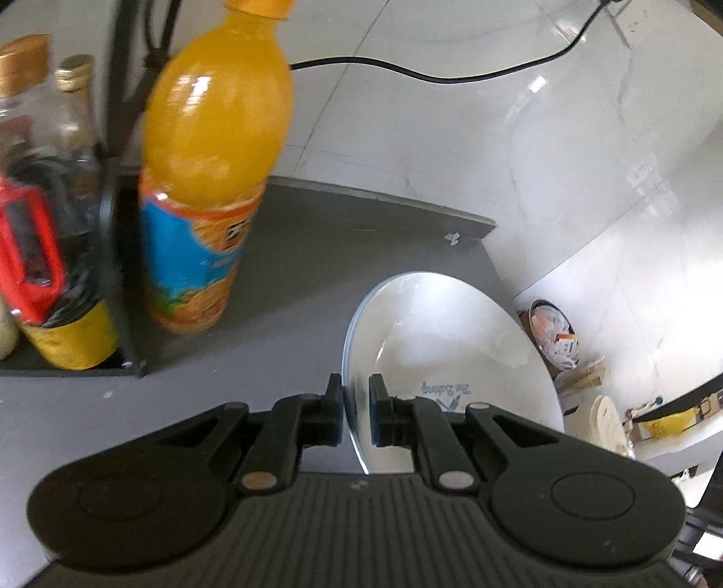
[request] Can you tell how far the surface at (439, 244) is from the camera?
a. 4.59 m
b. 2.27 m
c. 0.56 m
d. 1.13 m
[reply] c
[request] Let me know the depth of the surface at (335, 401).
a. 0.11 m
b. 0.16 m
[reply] a
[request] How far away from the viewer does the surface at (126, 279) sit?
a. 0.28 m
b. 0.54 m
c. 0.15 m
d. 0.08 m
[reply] a
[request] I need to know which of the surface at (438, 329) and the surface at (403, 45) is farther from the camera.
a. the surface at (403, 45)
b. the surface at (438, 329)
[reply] a
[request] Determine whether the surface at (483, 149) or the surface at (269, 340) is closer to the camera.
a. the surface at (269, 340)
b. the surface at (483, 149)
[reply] a
